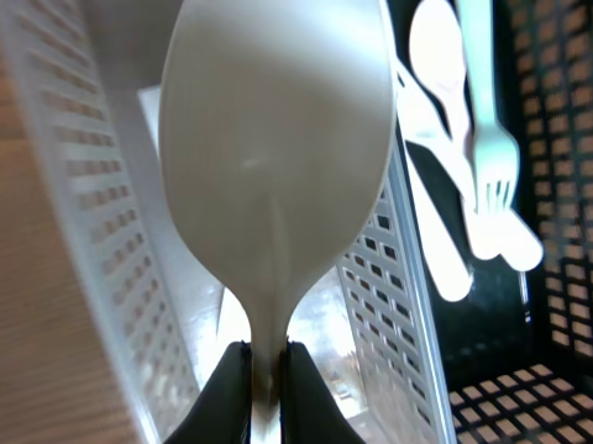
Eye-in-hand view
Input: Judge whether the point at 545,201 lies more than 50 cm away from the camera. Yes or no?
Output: No
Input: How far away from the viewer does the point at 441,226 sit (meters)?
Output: Its depth is about 0.254 m.
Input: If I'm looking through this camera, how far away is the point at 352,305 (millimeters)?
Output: The camera is 244 mm from the point at 352,305.
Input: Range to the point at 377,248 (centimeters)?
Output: It's about 18.5 cm away.
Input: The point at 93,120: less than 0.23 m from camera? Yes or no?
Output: Yes
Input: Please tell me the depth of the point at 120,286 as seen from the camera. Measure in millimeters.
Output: Roughly 161 mm.
